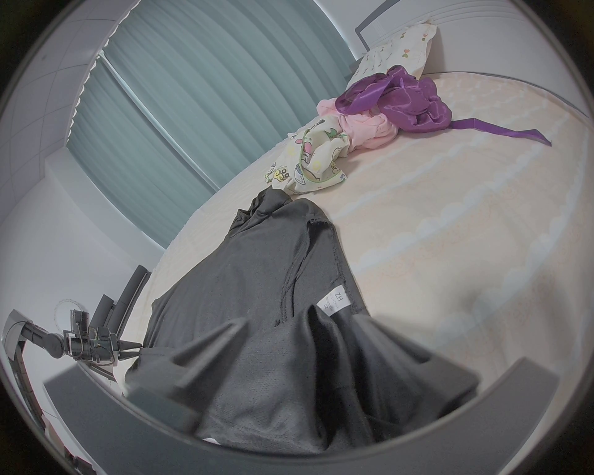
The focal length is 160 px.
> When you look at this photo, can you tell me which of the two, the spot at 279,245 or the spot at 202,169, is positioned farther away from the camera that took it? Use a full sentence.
Seen from the camera, of the spot at 279,245 and the spot at 202,169 the further one is the spot at 202,169.
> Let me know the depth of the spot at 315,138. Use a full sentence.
The scene depth at the spot at 315,138 is 227 millimeters.
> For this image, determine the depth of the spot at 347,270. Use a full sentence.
By my estimate, the spot at 347,270 is 136 millimeters from the camera.
